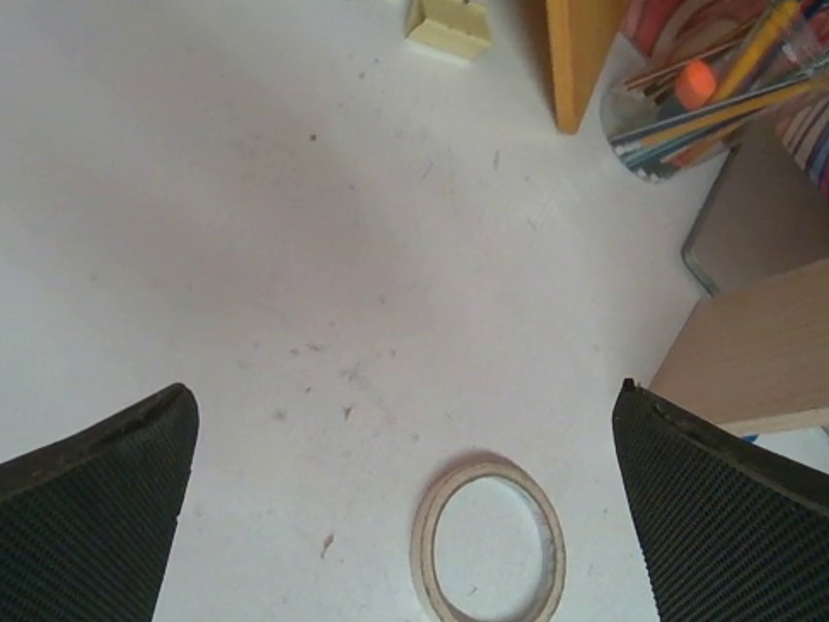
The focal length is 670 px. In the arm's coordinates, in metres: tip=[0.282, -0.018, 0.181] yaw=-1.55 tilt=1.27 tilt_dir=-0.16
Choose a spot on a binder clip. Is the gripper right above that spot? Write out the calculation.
Binder clip: at (447, 21)
Spot straight below the gripper: (202, 475)
Error right in the image ≈ 0.113 m
Error up in the image ≈ 0.278 m
Image right, in the arm's axes = (cos(yaw), sin(yaw)) = (cos(-1.55), sin(-1.55)) = (0.021, -1.000)
Image up, in the arm's axes = (-sin(yaw), cos(yaw)) = (1.000, 0.021)
Move = error right × image right + error up × image up = 0.113 × (0.021, -1.000) + 0.278 × (1.000, 0.021) = (0.280, -0.107) m
Goal = tip + move = (0.282, -0.018) + (0.280, -0.107) = (0.562, -0.125) m
Length of the move = √(0.280² + (-0.107)²) = 0.300 m
Lined up (within 0.02 m)? 0.300 ≥ 0.02, so no
